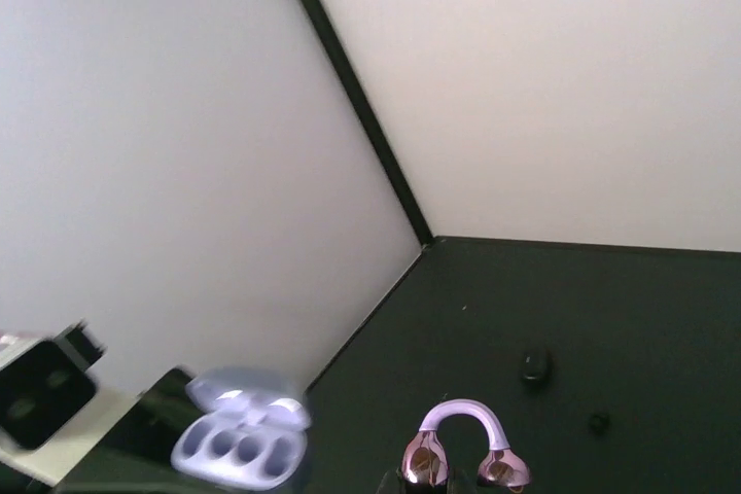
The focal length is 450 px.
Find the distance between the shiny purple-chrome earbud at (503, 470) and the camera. Approximately 0.103 m.
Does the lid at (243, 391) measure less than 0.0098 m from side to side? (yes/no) No.
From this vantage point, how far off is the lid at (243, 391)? Approximately 0.198 m.
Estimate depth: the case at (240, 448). Approximately 0.192 m.
